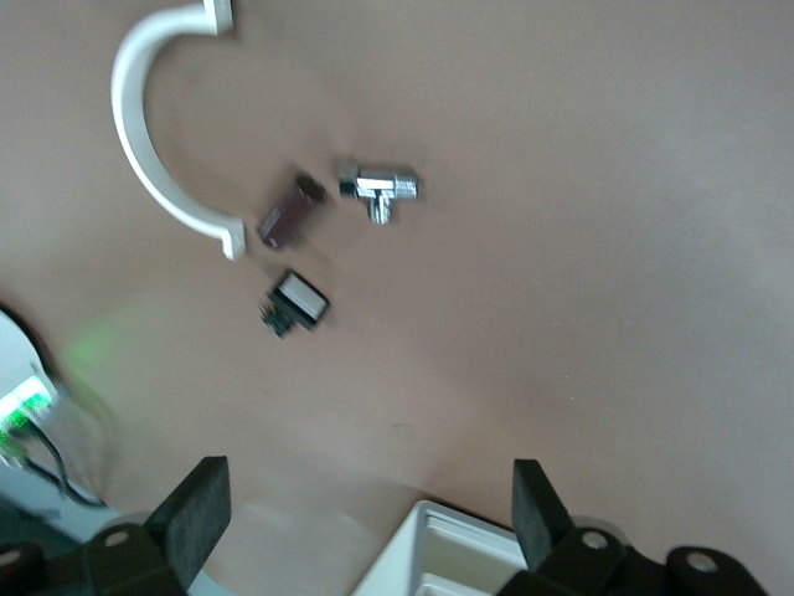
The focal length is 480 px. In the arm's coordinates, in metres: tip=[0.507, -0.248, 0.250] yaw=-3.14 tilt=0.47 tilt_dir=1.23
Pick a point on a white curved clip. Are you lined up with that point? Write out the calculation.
White curved clip: at (211, 19)
Where the gripper would land: (440, 221)
Offset right in the picture ≈ -0.153 m
Offset up in the picture ≈ 0.141 m
Picture right, in the arm's axes = (cos(yaw), sin(yaw)) = (cos(-3.14), sin(-3.14)) = (-1.000, -0.002)
Picture up, in the arm's axes = (-sin(yaw), cos(yaw)) = (0.002, -1.000)
Move = offset right * picture right + offset up * picture up = -0.153 * (-1.000, -0.002) + 0.141 * (0.002, -1.000) = (0.153, -0.141) m
Target = tip + move = (0.507, -0.248) + (0.153, -0.141) = (0.660, -0.389) m
Length of the move = sqrt(0.153^2 + (-0.141)^2) = 0.208 m
Lined up (within 0.02 m)? 0.208 >= 0.02, so no
